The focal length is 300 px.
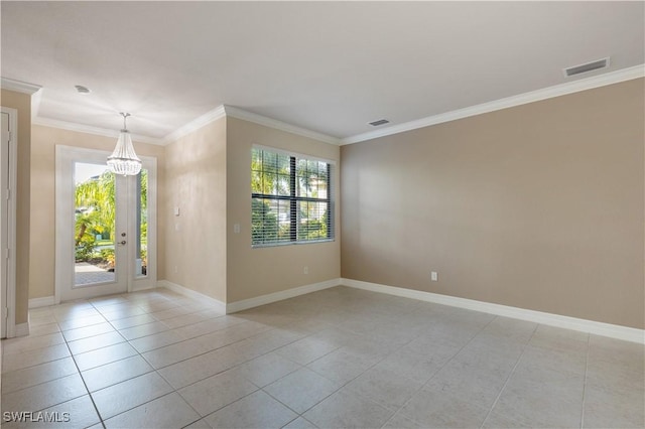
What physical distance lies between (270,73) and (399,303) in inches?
139

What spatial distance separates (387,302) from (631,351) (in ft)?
8.41

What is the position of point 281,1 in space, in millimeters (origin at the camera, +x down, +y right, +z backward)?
(-1467, -281, -2061)

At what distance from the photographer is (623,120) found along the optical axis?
10.3ft

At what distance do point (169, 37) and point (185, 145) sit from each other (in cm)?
279

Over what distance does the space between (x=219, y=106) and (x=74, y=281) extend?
3.63m

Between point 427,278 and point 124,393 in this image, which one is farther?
point 427,278

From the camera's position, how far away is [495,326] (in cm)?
350

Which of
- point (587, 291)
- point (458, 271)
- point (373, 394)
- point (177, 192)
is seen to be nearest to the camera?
point (373, 394)

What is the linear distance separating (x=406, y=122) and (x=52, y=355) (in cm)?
511

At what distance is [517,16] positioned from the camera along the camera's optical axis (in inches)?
89.4

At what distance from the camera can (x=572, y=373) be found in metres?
2.47

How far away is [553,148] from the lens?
11.6 feet

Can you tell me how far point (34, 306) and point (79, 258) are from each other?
82cm

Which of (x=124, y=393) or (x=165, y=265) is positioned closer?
(x=124, y=393)

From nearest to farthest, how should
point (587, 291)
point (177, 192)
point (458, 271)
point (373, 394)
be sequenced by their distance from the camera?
1. point (373, 394)
2. point (587, 291)
3. point (458, 271)
4. point (177, 192)

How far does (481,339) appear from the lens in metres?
3.13

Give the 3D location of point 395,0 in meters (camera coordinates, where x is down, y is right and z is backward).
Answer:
(-1.48, 0.50, -2.07)

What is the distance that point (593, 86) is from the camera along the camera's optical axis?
10.8 feet

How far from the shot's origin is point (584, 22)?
2.35 meters

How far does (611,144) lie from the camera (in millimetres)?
3193

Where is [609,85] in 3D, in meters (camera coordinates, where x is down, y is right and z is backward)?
(-1.39, 3.07, -3.20)
